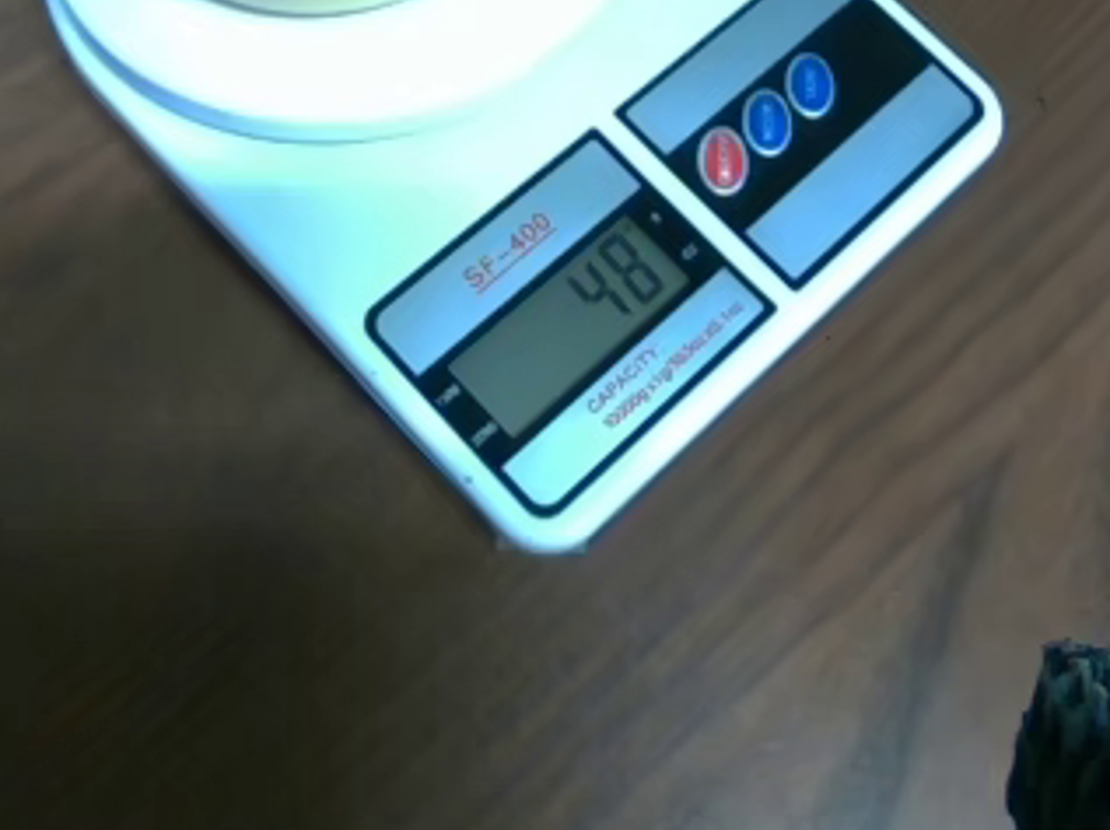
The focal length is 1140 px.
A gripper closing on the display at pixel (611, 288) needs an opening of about 2.0cm.
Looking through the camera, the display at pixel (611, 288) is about 23.5cm away.
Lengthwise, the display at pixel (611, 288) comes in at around 5.0cm.
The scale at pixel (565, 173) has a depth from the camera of 24.3cm.
